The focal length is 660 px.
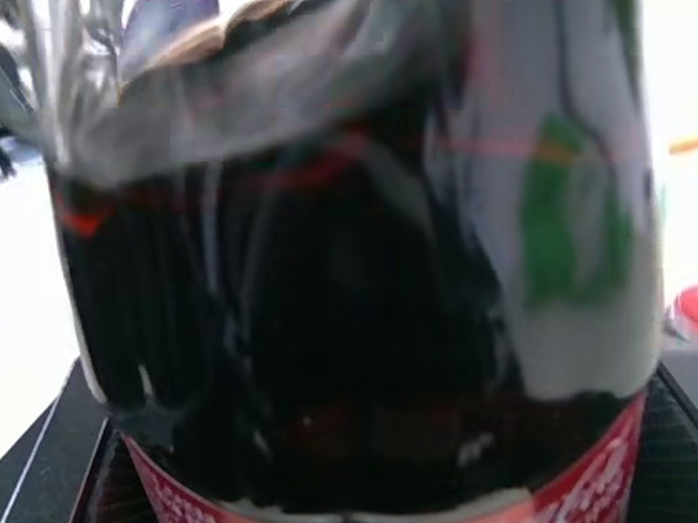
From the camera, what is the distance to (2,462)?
61 millimetres

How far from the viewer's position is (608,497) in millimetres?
63

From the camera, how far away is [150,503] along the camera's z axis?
6.6 cm

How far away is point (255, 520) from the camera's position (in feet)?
0.179

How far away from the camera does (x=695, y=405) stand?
0.225 feet

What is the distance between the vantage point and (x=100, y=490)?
5.9 cm

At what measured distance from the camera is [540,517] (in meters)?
0.058

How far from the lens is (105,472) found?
0.060 metres

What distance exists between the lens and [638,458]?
0.074m
